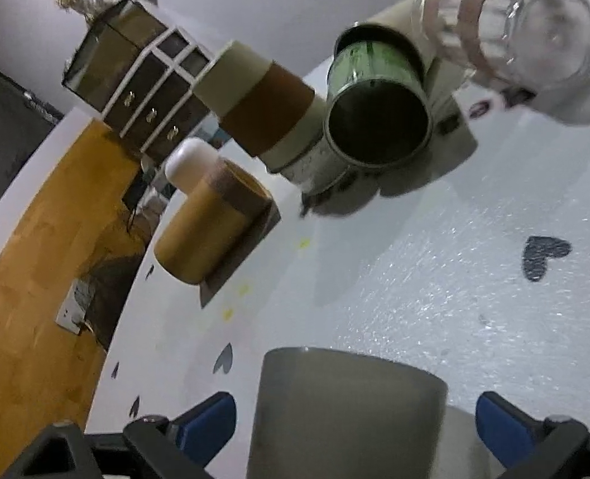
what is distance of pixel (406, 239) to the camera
24.5 cm

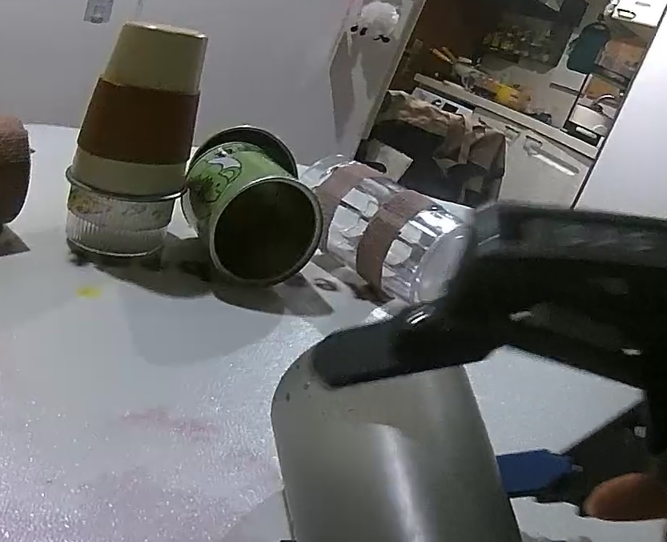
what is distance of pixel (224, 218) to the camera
36.7 cm

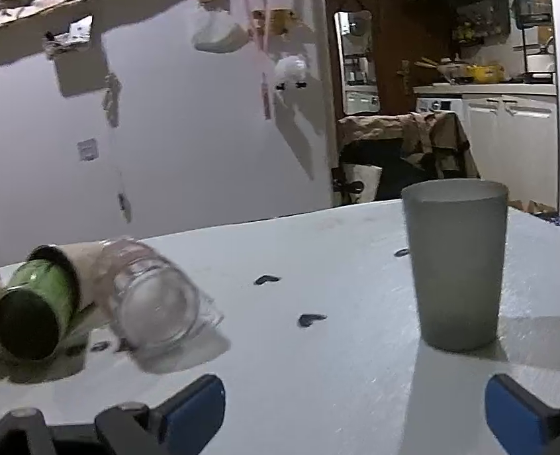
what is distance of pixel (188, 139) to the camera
132.7 cm

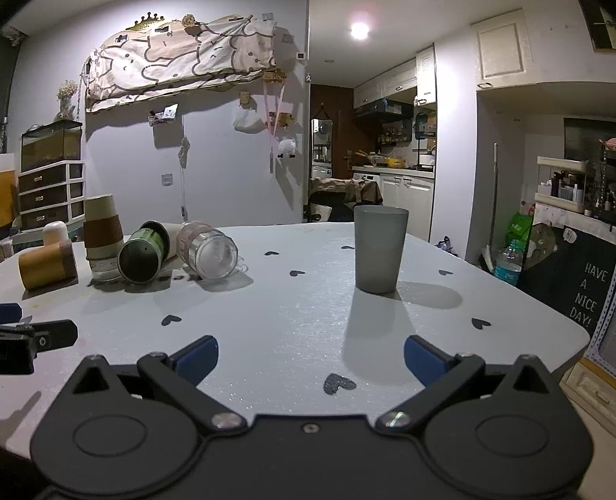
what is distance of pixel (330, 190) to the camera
150.8 cm

